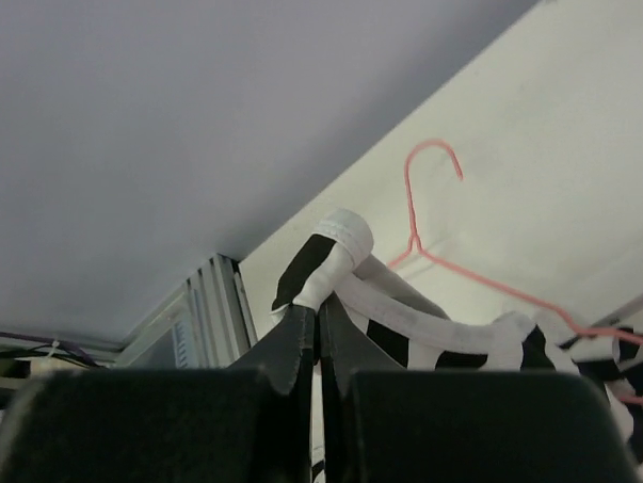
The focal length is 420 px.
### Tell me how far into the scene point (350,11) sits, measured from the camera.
43.9 centimetres

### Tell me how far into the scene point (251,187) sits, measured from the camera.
58.1 centimetres

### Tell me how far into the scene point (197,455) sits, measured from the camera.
3.0 centimetres

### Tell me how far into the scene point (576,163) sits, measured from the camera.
36.8 centimetres

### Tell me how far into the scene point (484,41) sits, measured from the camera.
51.5 centimetres

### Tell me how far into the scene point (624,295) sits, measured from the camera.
31.3 centimetres

